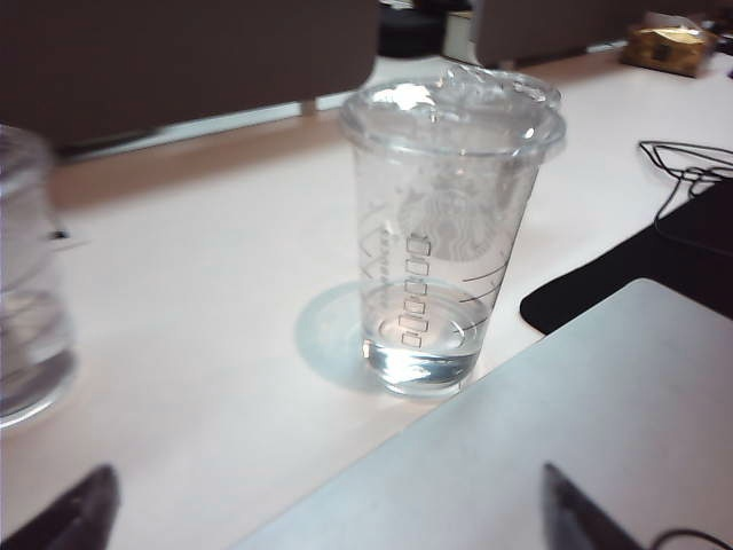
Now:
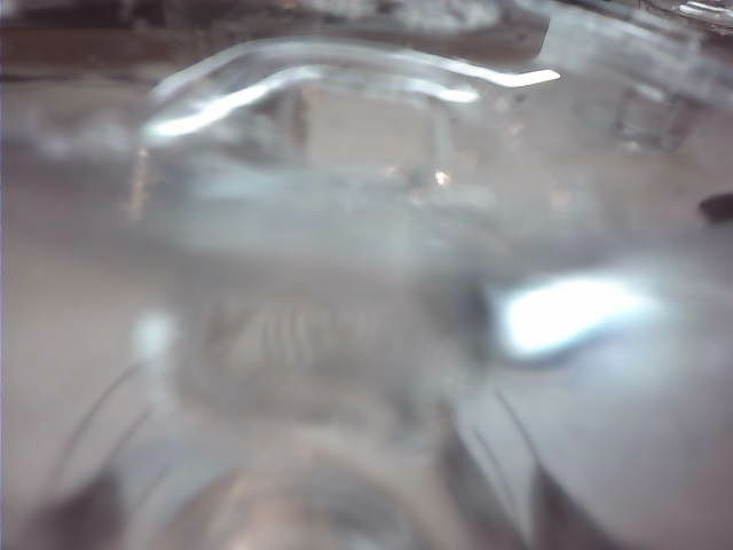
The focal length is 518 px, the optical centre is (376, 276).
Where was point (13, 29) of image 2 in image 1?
out of view
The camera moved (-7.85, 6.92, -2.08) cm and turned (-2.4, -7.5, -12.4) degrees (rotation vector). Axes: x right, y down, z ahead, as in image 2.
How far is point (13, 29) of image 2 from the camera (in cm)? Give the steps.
Same point in image 1: out of view, so can't triangulate
Depth by eye: about 45.8 cm
